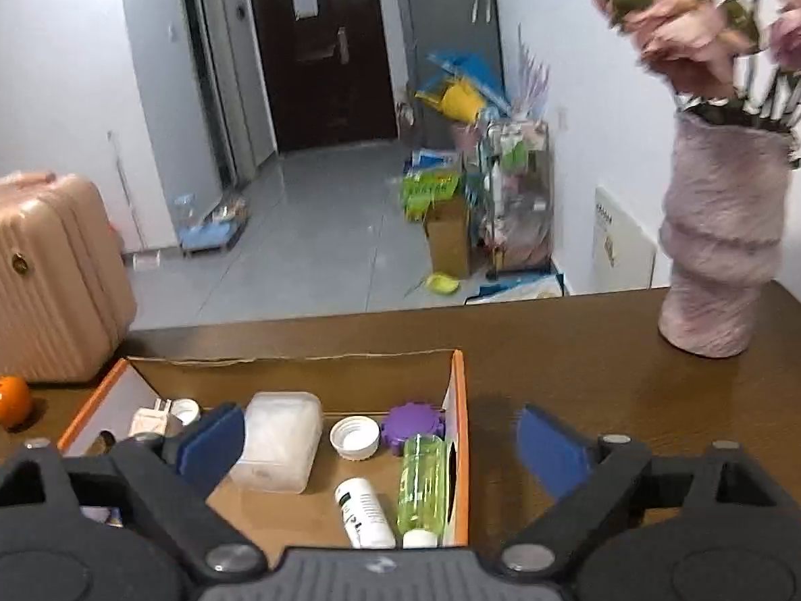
The true width of the cardboard box near (x=447, y=217) is 17 centimeters.
Between the green bottle near (x=424, y=473) and the pink suitcase near (x=23, y=284), the more distant from the lens is the pink suitcase.
Checking the purple cap near (x=409, y=419) against the cardboard box near (x=447, y=217), the farther from the camera turns out to be the cardboard box.
